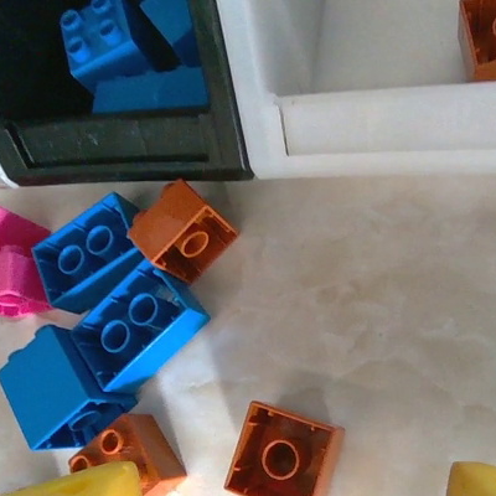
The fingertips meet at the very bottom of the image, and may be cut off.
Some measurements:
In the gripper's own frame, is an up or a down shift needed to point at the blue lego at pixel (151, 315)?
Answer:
down
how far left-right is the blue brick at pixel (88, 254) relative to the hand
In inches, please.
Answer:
left 3.5
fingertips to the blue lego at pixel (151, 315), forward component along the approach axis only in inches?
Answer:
4.4
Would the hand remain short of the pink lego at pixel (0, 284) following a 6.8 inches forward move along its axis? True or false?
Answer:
False
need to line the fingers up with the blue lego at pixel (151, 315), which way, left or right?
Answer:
left
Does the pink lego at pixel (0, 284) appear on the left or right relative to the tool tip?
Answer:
left
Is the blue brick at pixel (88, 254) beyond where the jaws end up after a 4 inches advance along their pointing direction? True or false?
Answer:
True
